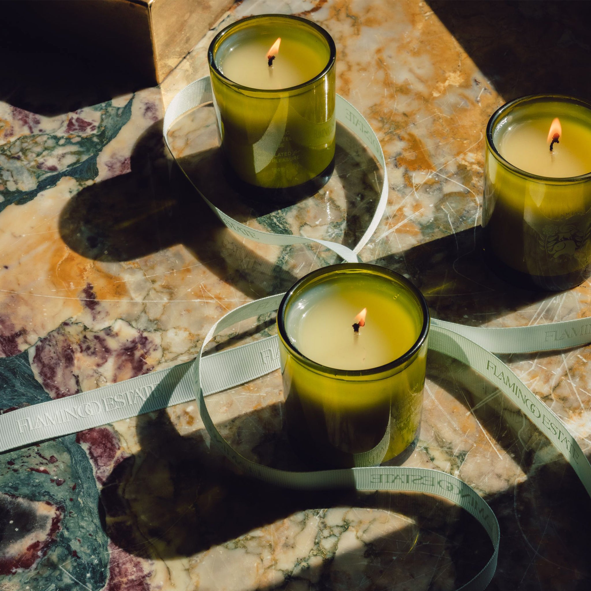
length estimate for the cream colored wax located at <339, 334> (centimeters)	7.2
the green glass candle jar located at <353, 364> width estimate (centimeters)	7.7
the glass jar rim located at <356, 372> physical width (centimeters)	7.9
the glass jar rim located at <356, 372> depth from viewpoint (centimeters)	57.7
